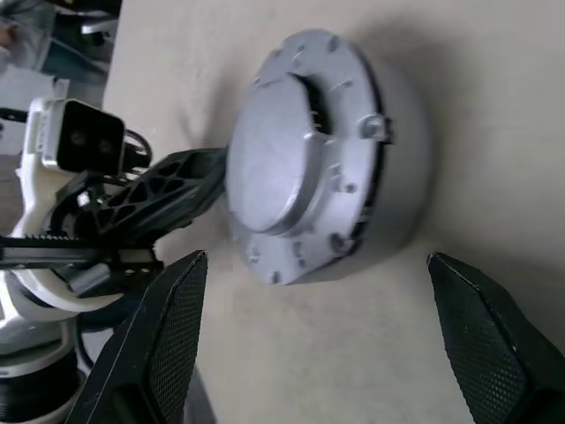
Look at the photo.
> Depth difference? the spot at pixel [245, 237] vs. the spot at pixel [465, 96].
About 0.034 m.
> Roughly how far is the spot at pixel [465, 193] from the spot at pixel [42, 188] in the actual scene?
Roughly 0.192 m.
> What's the distance to the spot at pixel [330, 132] from the camera position?
Its depth is about 0.101 m.
> The spot at pixel [206, 13] further away than the spot at pixel [465, 193]?
Yes.
> What distance separates the spot at pixel [340, 139] from the spot at pixel [465, 96]?
Just about 0.043 m.
> I want to know how far the spot at pixel [340, 139] is from the camera.
0.098 m, roughly.
